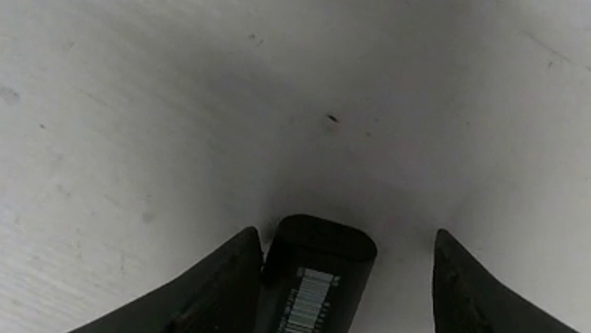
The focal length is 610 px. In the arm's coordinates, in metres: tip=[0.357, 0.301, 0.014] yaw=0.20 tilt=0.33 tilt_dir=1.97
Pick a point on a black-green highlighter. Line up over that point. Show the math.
Black-green highlighter: pixel (319, 260)
Where the gripper would land: (345, 243)
Gap right in the picture ≈ -0.005 m
Gap up in the picture ≈ 0.003 m
Picture right, in the arm's axes = (cos(yaw), sin(yaw)) = (cos(0.20), sin(0.20)) = (0.980, 0.199)
Picture up, in the arm's axes = (-sin(yaw), cos(yaw)) = (-0.199, 0.980)
Move = gap right × picture right + gap up × picture up = -0.005 × (0.980, 0.199) + 0.003 × (-0.199, 0.980) = (-0.005, 0.002) m
Goal = tip + move = (0.357, 0.301) + (-0.005, 0.002) = (0.352, 0.303) m
Distance to move = √((-0.005)² + 0.002²) = 0.005 m
Lined up before the move (within 0.02 m)? 0.005 < 0.02, so yes
